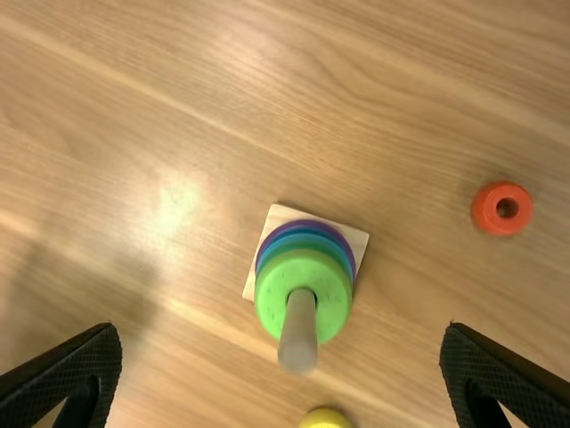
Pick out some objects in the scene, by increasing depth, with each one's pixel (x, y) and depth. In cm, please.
1. wooden ring stacking toy: [305, 270]; 18.3 cm
2. green ring: [315, 271]; 18.3 cm
3. blue ring: [314, 235]; 22.5 cm
4. blue ring: [318, 231]; 24.0 cm
5. purple ring: [323, 226]; 25.8 cm
6. red ring: [485, 214]; 27.1 cm

